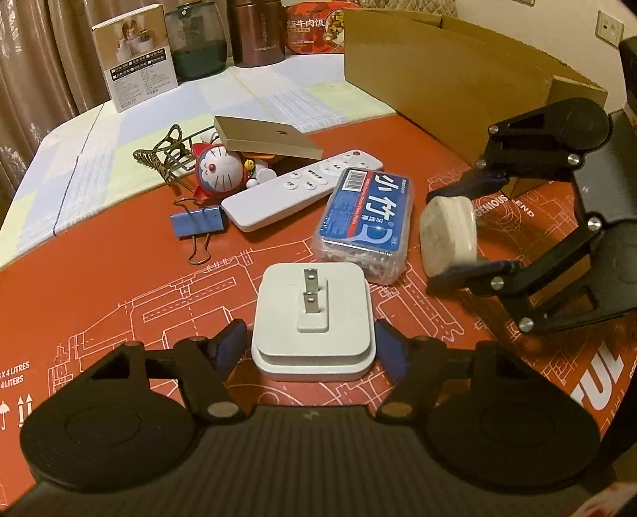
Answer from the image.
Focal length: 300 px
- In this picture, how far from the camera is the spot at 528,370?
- 6.5 centimeters
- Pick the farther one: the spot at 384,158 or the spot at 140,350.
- The spot at 384,158
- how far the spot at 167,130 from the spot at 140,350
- 36.0 centimeters
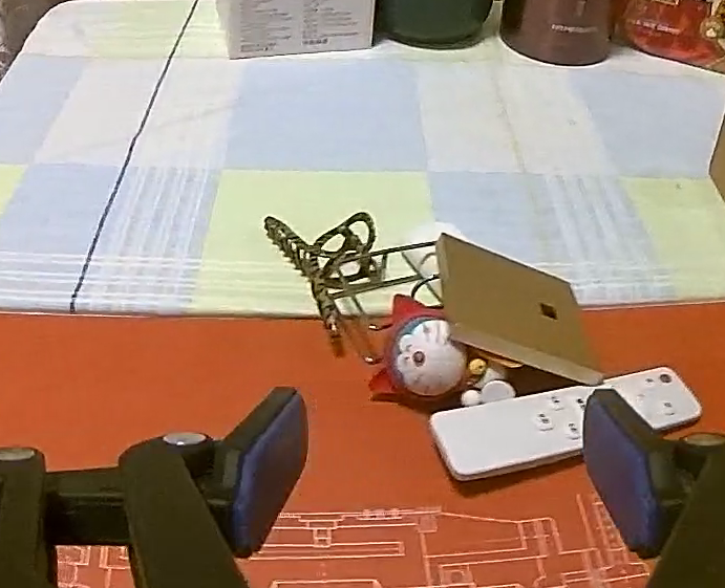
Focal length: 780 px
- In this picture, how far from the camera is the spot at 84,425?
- 38.3 centimeters
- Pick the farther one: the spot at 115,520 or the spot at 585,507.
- The spot at 585,507
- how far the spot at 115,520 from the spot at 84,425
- 30.7 centimeters
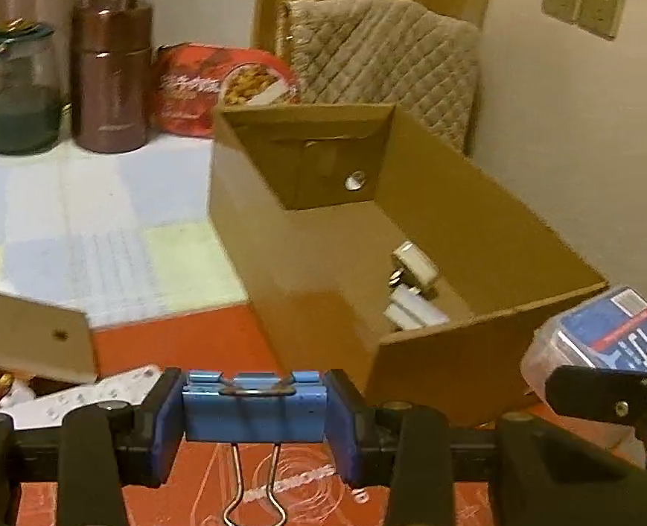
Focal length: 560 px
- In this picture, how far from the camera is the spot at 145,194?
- 61.4 centimeters
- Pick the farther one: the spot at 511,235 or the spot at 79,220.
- The spot at 79,220
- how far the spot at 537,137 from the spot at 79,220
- 83.4 centimeters
